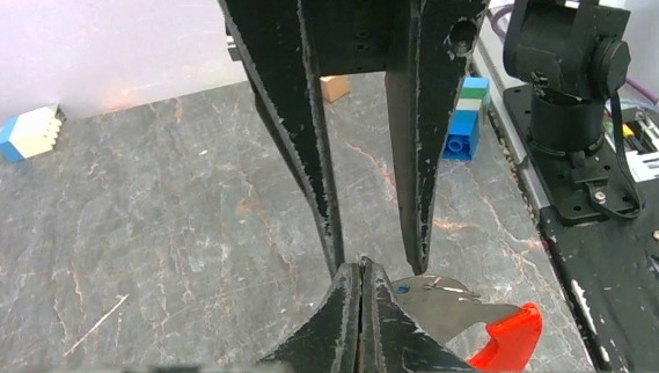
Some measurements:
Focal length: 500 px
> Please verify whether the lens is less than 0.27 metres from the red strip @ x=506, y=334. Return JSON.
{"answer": true}
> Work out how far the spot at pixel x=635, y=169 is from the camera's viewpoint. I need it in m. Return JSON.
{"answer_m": 0.418}
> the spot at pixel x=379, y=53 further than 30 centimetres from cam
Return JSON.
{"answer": false}
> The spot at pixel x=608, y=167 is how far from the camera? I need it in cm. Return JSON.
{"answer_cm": 41.7}
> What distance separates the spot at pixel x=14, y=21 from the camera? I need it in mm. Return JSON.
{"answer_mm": 705}
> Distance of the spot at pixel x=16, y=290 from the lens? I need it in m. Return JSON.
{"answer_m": 0.511}
